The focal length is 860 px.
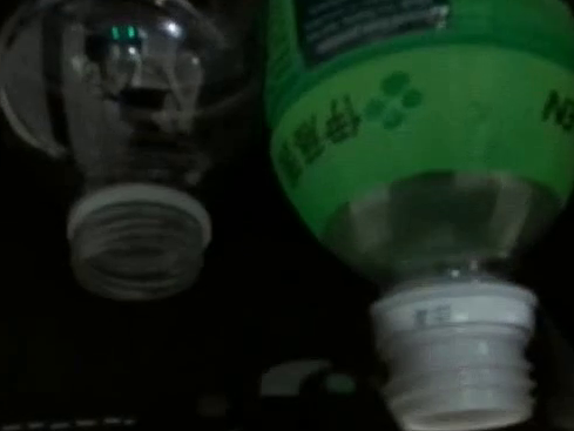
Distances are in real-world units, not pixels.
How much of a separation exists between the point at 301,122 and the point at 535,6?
45 millimetres

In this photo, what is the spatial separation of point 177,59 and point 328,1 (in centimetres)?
3.8

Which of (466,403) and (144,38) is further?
(144,38)

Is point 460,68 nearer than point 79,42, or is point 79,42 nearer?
point 460,68

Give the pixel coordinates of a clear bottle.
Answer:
(134, 123)

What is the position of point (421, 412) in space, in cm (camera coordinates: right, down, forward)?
(2.3, 3.4, 14.5)

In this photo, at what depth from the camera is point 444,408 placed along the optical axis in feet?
0.472

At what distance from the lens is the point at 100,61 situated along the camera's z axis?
6.88 inches

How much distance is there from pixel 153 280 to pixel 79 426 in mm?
38

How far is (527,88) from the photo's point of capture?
0.146 meters

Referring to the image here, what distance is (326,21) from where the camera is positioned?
154 mm

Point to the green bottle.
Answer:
(433,76)

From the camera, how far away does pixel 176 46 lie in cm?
17.7

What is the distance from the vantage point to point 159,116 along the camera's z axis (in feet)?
0.588

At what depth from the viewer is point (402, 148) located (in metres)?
0.147

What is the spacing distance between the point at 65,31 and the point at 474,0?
3.19 inches

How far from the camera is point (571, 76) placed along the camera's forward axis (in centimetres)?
15.0

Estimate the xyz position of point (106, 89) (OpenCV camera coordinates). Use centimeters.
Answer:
(-3.7, -2.5, 17.6)
